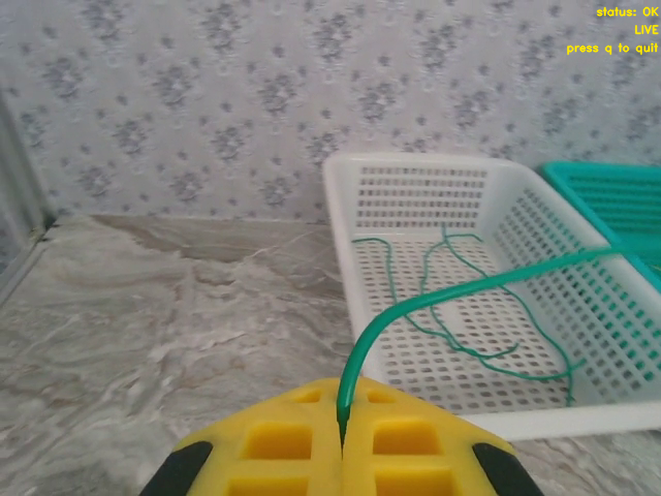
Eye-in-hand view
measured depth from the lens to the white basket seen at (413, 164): 49.9 centimeters
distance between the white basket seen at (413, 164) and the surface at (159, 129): 30.8 centimeters
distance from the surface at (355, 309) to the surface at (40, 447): 25.5 centimeters
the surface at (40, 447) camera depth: 29.7 centimeters
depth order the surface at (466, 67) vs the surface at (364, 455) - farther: the surface at (466, 67)
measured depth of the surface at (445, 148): 51.9 centimeters
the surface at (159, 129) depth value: 47.9 centimeters
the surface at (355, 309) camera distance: 29.2 centimeters
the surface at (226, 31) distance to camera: 41.9 centimeters
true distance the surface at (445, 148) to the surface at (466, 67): 9.9 centimeters
